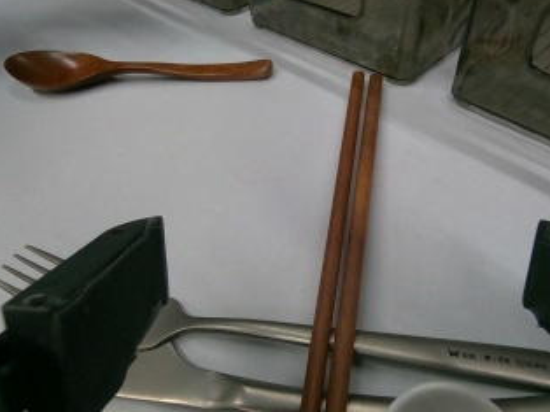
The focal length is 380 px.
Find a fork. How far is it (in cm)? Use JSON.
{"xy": [535, 369], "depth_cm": 11.7}
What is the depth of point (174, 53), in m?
0.282
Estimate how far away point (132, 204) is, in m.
0.184
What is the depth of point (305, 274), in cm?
15.0
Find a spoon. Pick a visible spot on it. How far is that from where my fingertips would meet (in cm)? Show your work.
Where the fingertips would meet: at (336, 224), depth ≈ 11.2 cm
Spoon: at (49, 71), depth ≈ 25.3 cm
Forward = object depth - fingertip depth = 25.3 - 11.2 = 14.1 cm
Right of the fingertips ≈ -18.1 cm
Down from the fingertips ≈ -9.4 cm
Distance = sqrt(forward^2 + right^2 + down^2) = sqrt(14.1^2 + (-18.1)^2 + (-9.4)^2) = 24.8 cm
